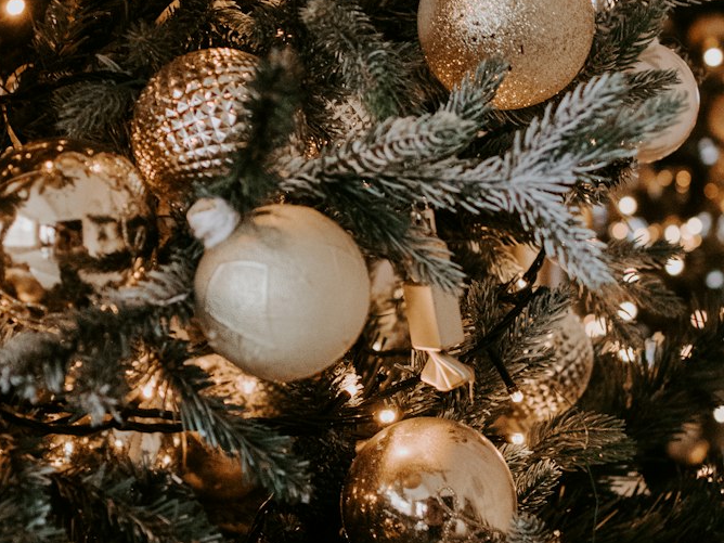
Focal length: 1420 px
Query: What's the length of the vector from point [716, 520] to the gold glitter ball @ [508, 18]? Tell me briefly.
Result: Straight-line distance, point [716, 520] to the gold glitter ball @ [508, 18]: 37.1 cm.
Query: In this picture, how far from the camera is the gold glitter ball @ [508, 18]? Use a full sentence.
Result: Along the camera's viewing axis, the gold glitter ball @ [508, 18] is 67.3 cm out.
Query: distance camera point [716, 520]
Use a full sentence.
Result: Measured from the camera, point [716, 520] is 85.4 cm away.
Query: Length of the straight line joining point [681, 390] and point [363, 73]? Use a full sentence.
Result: Going straight from point [681, 390] to point [363, 73] covers 40.3 cm.
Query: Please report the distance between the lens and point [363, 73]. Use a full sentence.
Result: The camera is separated from point [363, 73] by 66.2 cm.
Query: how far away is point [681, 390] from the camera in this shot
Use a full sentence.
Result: The camera depth at point [681, 390] is 93.5 cm.
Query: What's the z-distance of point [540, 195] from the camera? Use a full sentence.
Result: Seen from the camera, point [540, 195] lies at a depth of 56.6 cm.
